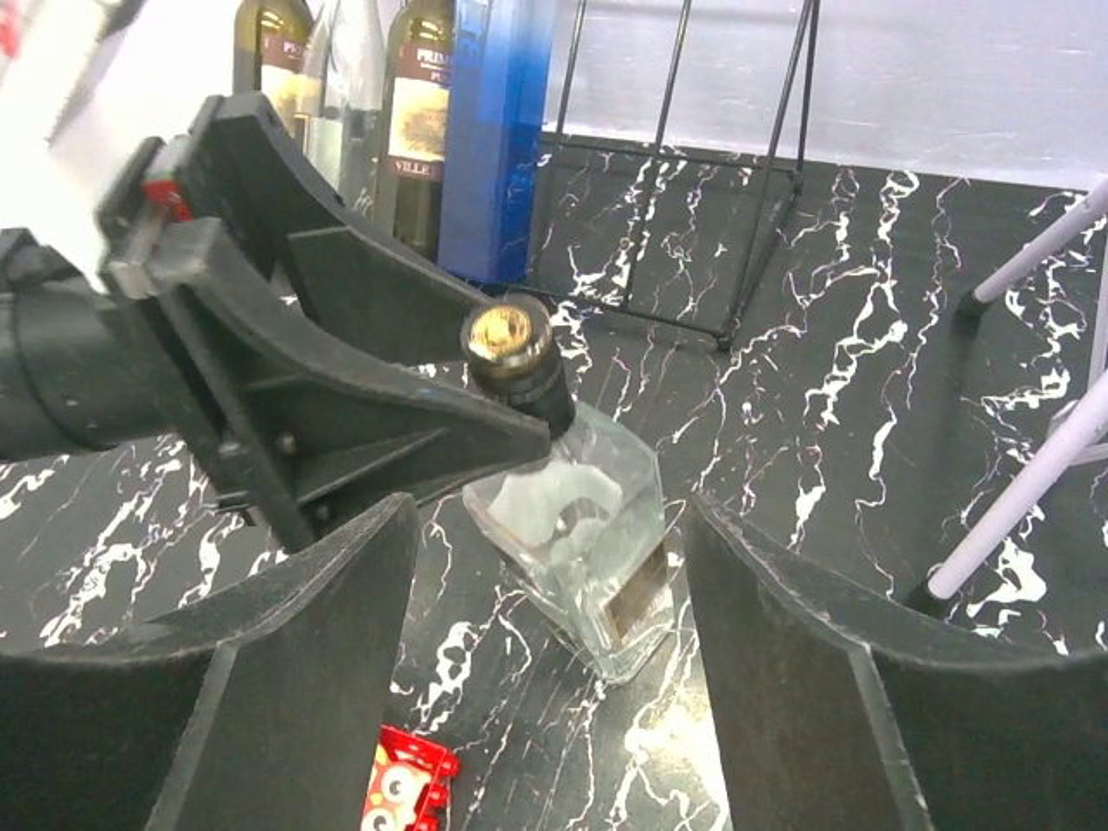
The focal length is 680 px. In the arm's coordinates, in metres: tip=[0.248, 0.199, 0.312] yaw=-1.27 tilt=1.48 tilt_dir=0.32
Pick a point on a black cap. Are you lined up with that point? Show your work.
Black cap: pixel (509, 345)
Where the gripper would land if it went straight down: (652, 748)
Offset right in the image ~ -0.015 m
Offset up in the image ~ 0.062 m
Image right, in the arm's axes = (cos(yaw), sin(yaw)) = (cos(-1.27), sin(-1.27)) = (0.296, -0.955)
Image up, in the arm's axes = (-sin(yaw), cos(yaw)) = (0.955, 0.296)
Move = offset right * image right + offset up * image up = -0.015 * (0.296, -0.955) + 0.062 * (0.955, 0.296) = (0.055, 0.033) m
Target = tip + move = (0.248, 0.199) + (0.055, 0.033) = (0.303, 0.232) m
Distance to move = sqrt(0.055**2 + 0.033**2) = 0.064 m
Lined up (within 0.02 m)? 0.064 >= 0.02, so no
